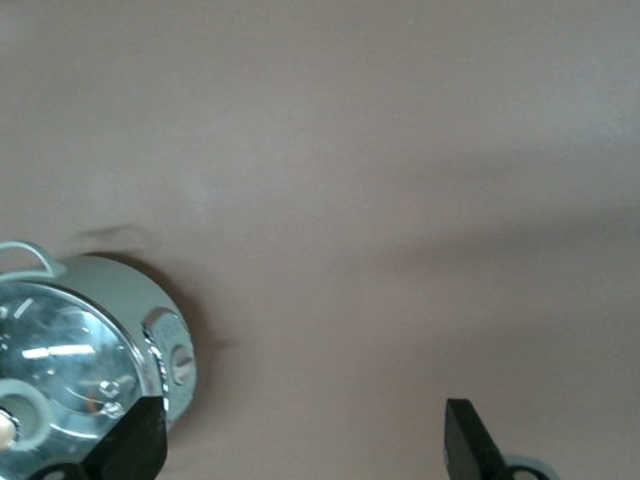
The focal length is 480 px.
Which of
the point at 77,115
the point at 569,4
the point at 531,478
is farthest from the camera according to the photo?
the point at 77,115

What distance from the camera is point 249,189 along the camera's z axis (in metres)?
0.567

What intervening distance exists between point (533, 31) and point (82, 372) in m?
0.646

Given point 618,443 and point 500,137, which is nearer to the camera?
point 500,137

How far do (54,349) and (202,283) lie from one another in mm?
182

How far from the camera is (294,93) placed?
1.798ft

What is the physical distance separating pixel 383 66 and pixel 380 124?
0.064 meters

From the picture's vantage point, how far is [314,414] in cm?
59.9

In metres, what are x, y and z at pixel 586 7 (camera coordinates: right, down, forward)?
(0.294, -0.257, 0.514)

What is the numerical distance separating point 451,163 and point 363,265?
157mm

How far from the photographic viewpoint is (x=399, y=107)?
1.776 ft

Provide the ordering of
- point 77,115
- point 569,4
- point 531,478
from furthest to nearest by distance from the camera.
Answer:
1. point 77,115
2. point 569,4
3. point 531,478

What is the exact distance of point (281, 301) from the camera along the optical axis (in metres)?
0.583

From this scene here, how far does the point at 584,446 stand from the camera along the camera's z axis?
57.9 centimetres

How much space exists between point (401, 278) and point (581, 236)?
21.6cm

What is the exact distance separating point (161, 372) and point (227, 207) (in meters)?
0.202

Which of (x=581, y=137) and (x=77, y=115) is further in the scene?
(x=77, y=115)

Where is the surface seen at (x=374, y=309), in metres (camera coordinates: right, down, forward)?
(0.066, 0.084, 0.575)

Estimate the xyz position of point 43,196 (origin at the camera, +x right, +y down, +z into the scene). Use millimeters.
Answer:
(-336, -53, 586)

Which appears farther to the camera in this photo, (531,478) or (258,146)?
(258,146)

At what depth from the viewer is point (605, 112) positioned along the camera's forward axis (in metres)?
0.526

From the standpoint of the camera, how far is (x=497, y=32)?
1.717 ft

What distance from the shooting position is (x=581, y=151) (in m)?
0.533
